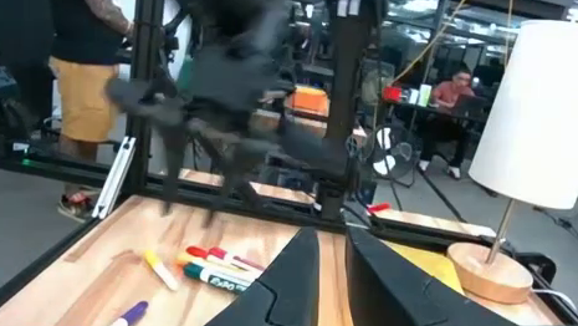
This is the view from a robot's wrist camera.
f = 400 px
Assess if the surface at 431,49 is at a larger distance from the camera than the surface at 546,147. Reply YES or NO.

YES

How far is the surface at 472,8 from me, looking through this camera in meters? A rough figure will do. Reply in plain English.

4.3 metres, roughly.

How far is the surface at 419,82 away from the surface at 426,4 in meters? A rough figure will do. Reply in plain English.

It comes to 0.8 metres.

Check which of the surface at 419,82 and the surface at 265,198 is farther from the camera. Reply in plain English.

The surface at 419,82.

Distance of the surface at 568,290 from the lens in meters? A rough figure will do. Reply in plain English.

The surface at 568,290 sits about 2.5 metres away.

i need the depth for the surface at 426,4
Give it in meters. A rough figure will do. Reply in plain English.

Roughly 4.4 metres.

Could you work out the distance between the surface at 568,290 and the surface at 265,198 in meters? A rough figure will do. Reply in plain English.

I get 2.6 metres.

